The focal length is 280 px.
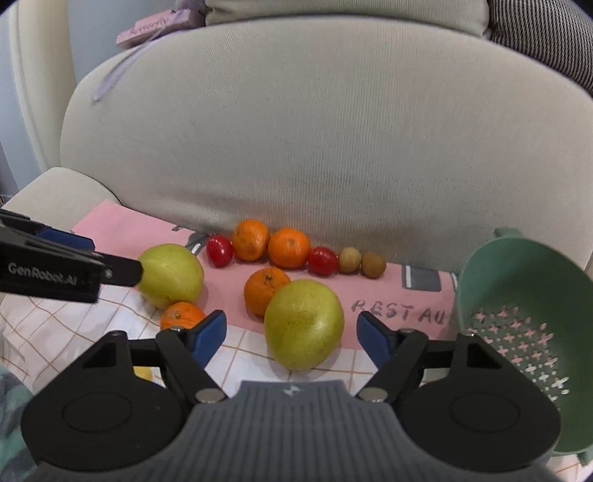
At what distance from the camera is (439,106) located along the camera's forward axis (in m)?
0.224

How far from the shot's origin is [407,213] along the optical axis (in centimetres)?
27.5

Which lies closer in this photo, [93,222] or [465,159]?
[465,159]

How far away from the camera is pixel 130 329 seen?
0.746 ft

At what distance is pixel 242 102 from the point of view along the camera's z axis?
273mm

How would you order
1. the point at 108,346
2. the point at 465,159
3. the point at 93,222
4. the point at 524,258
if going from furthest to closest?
the point at 93,222, the point at 465,159, the point at 524,258, the point at 108,346

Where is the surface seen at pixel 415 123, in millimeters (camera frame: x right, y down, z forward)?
(116, -125, 237)

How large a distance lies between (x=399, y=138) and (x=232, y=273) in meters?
0.224

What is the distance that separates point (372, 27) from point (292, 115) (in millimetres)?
138

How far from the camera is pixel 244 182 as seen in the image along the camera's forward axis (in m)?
0.309

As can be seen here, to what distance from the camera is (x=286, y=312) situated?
0.198 metres

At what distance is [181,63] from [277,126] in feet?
0.549

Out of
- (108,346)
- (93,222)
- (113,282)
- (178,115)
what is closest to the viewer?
(108,346)

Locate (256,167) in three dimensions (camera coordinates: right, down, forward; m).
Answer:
(-0.047, -0.091, 0.298)

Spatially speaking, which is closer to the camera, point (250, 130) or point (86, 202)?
point (250, 130)

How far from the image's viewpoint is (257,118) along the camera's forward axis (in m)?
0.275

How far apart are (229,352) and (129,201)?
307 mm

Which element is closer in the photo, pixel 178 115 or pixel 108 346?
pixel 108 346

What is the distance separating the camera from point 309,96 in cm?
25.4

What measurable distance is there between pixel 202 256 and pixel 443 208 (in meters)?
0.274

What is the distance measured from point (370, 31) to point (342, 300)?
0.285m

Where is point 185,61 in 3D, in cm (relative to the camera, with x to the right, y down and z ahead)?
(-14.4, -24.0, 27.3)

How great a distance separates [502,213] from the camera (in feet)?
0.798
